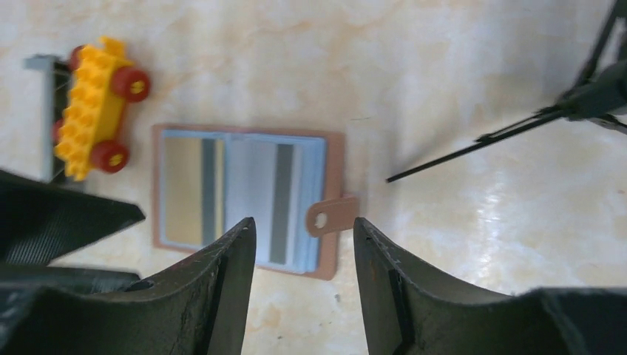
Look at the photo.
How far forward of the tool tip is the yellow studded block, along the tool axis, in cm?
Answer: 12.1
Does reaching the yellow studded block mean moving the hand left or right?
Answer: left
